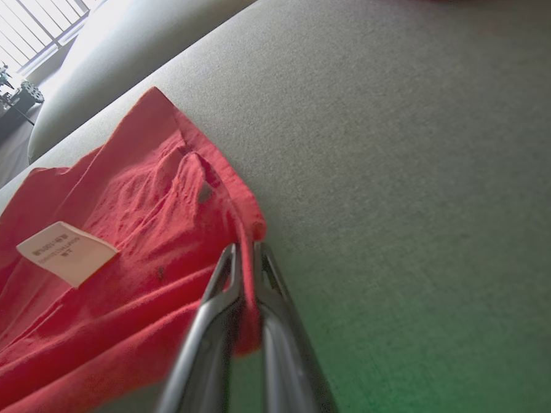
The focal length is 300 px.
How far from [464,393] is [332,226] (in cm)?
6.9

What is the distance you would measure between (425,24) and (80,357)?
0.804 ft

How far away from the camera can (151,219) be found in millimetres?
151

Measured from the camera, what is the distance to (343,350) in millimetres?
113

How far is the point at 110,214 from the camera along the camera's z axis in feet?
0.579

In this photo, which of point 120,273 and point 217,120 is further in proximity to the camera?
point 217,120

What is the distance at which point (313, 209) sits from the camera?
0.142 metres

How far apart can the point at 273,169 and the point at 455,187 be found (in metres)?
0.080

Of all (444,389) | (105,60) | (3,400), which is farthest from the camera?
(105,60)

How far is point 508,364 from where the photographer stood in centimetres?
9.7

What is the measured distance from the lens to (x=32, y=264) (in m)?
0.178

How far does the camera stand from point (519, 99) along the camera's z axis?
0.437 feet

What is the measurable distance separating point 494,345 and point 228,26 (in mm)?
336

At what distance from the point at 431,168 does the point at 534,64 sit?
67 mm

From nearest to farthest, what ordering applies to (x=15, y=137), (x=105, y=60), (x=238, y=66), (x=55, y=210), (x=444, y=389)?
1. (x=444, y=389)
2. (x=55, y=210)
3. (x=238, y=66)
4. (x=105, y=60)
5. (x=15, y=137)

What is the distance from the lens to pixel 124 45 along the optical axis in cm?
56.5

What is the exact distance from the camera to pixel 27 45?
2557 mm

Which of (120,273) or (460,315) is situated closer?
(460,315)

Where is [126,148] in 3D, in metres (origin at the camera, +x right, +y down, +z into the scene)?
(-0.105, -0.041, 0.204)

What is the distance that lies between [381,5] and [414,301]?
0.630 feet

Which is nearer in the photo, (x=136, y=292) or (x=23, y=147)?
(x=136, y=292)

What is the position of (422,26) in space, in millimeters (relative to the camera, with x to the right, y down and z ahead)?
(84, -102, 178)

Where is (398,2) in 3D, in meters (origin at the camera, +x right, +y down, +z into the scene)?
(0.079, -0.132, 0.201)
